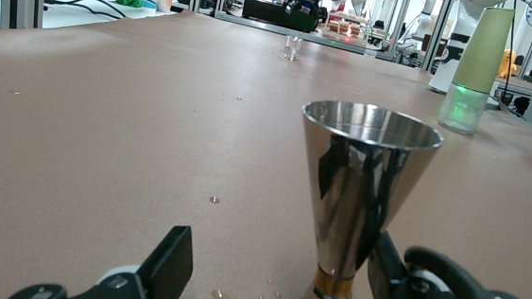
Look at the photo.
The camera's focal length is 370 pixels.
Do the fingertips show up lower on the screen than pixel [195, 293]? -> No.
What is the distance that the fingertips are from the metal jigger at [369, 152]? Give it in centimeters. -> The metal jigger at [369, 152] is 8.1 cm away.
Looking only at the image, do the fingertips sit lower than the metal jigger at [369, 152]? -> Yes.
